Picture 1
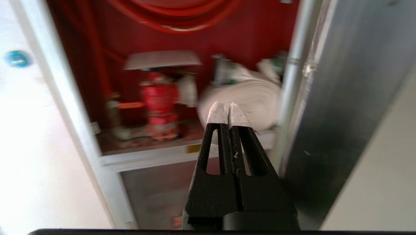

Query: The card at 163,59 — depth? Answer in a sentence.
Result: Its depth is about 59.1 centimetres.
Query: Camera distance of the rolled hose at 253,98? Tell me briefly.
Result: 70.7 centimetres.
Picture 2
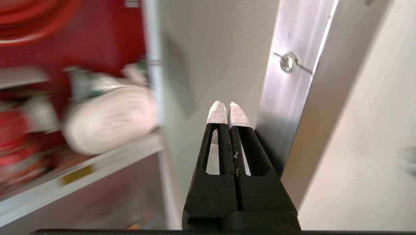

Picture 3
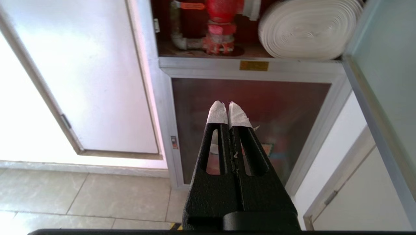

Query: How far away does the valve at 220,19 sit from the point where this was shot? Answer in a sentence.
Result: It's 64.5 centimetres away.
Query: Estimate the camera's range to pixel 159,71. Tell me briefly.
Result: 71.9 centimetres or so.
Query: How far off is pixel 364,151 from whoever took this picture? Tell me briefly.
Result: Maybe 69.3 centimetres.
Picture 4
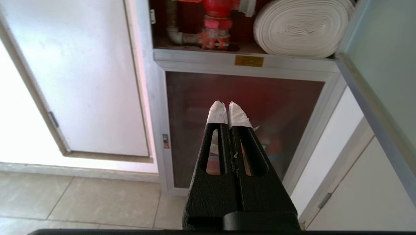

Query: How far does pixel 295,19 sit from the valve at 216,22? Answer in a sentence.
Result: They're about 24.5 centimetres apart.
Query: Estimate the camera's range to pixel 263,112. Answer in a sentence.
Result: It's roughly 81.5 centimetres from the lens.
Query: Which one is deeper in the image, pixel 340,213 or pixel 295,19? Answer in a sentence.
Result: Pixel 340,213 lies farther out.
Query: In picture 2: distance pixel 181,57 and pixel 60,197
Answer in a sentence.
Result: That's roughly 53.2 centimetres.
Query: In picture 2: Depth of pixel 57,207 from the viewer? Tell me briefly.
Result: About 61.8 centimetres.
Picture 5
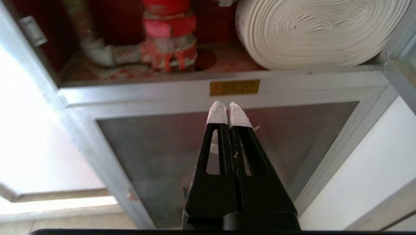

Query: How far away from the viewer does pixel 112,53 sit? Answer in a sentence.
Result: Pixel 112,53 sits about 40.4 centimetres away.
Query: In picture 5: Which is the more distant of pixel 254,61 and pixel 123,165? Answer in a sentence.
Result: I think pixel 123,165.
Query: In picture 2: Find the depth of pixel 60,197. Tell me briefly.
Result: 60.8 centimetres, roughly.
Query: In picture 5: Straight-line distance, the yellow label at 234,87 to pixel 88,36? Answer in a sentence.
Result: They're about 27.9 centimetres apart.
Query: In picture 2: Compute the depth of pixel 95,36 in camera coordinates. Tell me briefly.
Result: About 64.1 centimetres.
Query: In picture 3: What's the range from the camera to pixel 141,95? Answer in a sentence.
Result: I'd estimate 106.6 centimetres.
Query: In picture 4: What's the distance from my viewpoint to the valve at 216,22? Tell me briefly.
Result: 66.4 centimetres.
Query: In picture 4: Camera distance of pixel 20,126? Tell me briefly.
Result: Close to 117.9 centimetres.
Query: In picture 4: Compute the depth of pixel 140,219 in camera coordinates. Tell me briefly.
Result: Somewhere near 122.0 centimetres.
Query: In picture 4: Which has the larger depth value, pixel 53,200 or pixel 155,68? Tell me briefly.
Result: Pixel 53,200.
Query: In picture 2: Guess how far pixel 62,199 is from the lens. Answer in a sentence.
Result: I'd estimate 61.6 centimetres.
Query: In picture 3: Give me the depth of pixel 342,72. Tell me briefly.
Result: 68.0 centimetres from the camera.
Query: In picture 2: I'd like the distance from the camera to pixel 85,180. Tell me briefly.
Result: 63.6 centimetres.
